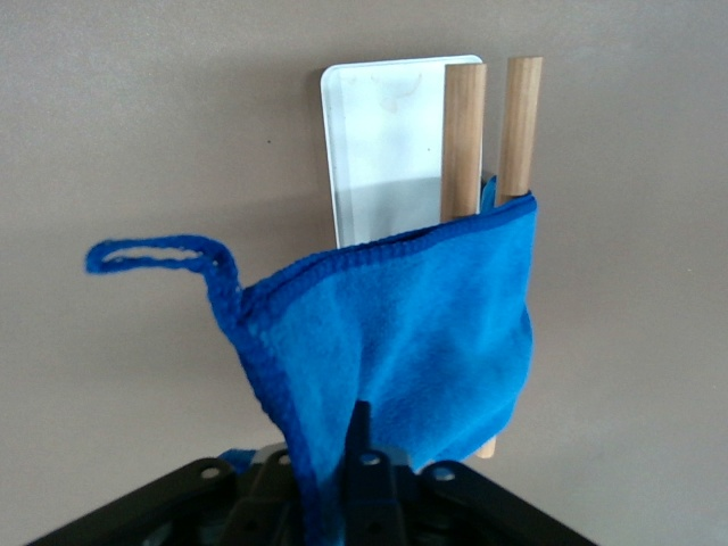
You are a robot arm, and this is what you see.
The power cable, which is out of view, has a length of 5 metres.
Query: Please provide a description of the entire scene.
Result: A blue cloth with a darker blue edge and a loop at one corner is positioned at a black gripper, against a plain greyish-beige surface. The cloth partly covers two light wooden rods and a flat, pale object with rounded corners.
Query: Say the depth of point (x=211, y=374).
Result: 34.2 centimeters
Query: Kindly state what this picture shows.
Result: The picture shows a black gripper at a blue cloth that partly covers two wooden rods and a flat, pale object.
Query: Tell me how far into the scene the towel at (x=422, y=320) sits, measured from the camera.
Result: 19.7 centimeters
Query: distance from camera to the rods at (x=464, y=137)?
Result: 16.8 centimeters
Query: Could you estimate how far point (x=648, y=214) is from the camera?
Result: 37.3 centimeters
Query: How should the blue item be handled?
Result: It should be gripped firmly and lifted slowly, as it is soft and may fold or shift the items beneath it.
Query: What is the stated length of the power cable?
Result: The stated length of the power cable is 5 metres.
